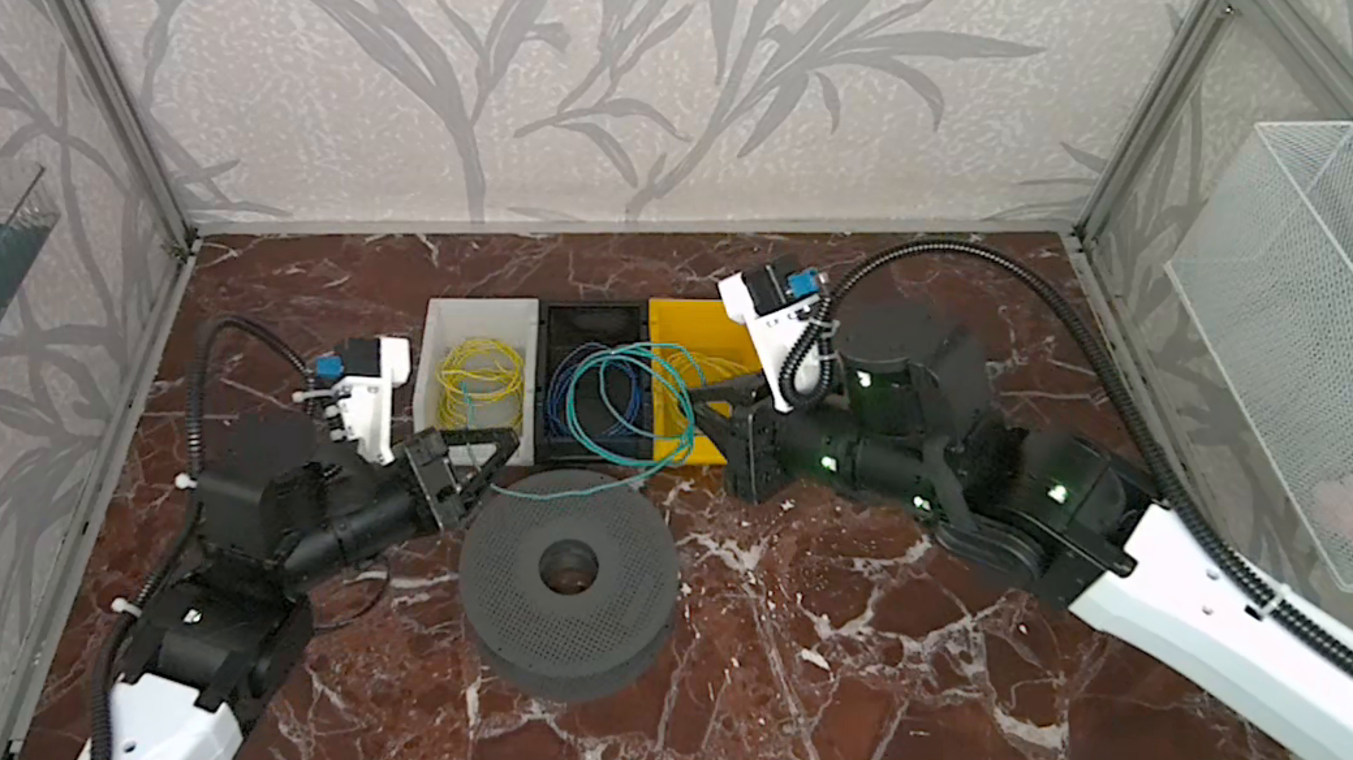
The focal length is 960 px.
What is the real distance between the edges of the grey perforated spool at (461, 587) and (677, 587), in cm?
19.5
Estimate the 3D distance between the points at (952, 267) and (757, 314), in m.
0.704
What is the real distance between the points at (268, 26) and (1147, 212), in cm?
106.8
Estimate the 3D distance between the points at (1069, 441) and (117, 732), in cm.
51.1
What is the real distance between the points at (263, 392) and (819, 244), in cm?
70.3
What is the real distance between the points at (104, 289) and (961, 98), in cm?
103.4
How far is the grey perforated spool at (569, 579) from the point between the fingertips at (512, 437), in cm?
27.1
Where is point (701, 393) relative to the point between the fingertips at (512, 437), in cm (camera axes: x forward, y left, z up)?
-5.2, -13.5, 3.7
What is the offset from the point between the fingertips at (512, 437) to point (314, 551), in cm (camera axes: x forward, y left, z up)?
-11.7, 11.4, -5.6
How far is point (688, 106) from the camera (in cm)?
114.7
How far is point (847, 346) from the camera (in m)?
0.505
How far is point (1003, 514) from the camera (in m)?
0.479
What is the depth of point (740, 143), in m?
1.193
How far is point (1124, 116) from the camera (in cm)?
115.7
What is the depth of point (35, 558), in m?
0.974
